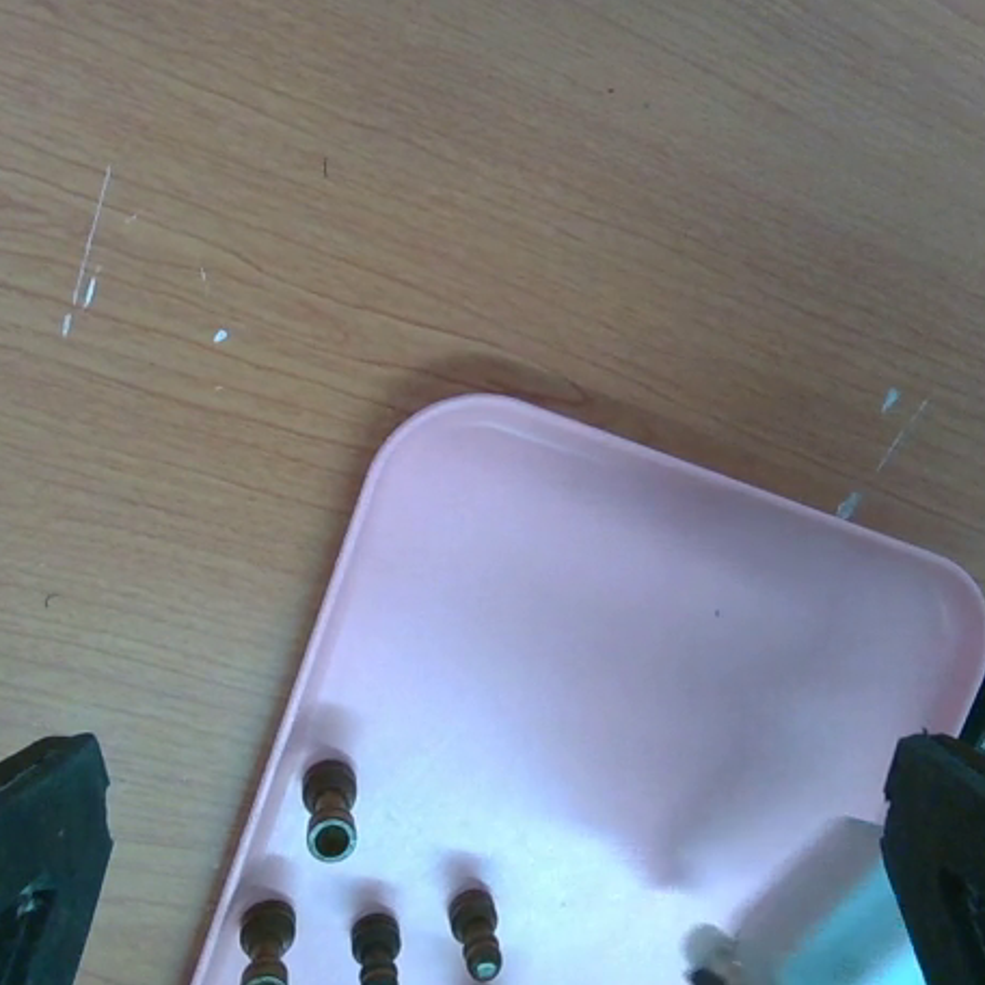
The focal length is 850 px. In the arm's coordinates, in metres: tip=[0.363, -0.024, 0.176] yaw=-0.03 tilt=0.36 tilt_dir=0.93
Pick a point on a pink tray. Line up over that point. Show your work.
Pink tray: at (608, 672)
Going straight down, the gripper lands at: (383, 525)
Error right in the picture ≈ 0.072 m
Error up in the picture ≈ -0.051 m
Picture right, in the arm's axes = (cos(yaw), sin(yaw)) = (cos(-0.03), sin(-0.03)) = (1.000, -0.030)
Picture up, in the arm's axes = (-sin(yaw), cos(yaw)) = (0.030, 1.000)
Move = error right × picture right + error up × picture up = 0.072 × (1.000, -0.030) + (-0.051) × (0.030, 1.000) = (0.070, -0.053) m
Goal = tip + move = (0.363, -0.024) + (0.070, -0.053) = (0.433, -0.077) m
Distance to move = √(0.070² + (-0.053)²) = 0.088 m
Lined up already (within 0.02 m)? 0.088 ≥ 0.02, so no
